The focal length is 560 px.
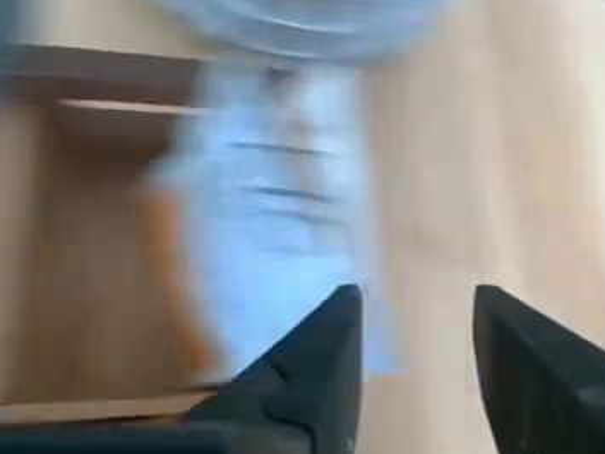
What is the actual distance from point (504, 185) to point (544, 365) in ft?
0.527

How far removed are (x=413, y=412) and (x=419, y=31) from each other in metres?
0.151

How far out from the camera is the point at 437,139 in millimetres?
218

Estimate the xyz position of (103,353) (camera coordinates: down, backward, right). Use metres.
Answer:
(0.038, -0.171, -0.059)

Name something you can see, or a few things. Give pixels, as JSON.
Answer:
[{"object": "white sachet", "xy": [278, 216]}]

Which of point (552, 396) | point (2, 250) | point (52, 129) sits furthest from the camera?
point (52, 129)

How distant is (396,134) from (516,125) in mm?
55

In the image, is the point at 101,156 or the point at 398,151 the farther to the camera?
the point at 398,151

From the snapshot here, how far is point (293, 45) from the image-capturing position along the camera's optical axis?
0.190 metres

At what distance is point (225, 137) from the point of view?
0.137 metres

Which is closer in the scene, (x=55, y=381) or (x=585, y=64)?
(x=55, y=381)

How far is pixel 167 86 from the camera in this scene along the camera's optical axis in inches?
5.63

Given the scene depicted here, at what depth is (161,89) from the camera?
0.143 meters

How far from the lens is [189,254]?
14.3 centimetres

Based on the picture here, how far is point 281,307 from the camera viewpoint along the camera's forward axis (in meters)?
0.130

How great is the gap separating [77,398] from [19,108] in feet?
0.269

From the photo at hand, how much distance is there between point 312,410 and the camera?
0.064 m

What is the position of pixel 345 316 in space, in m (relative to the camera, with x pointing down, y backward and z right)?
(0.014, -0.089, 0.007)
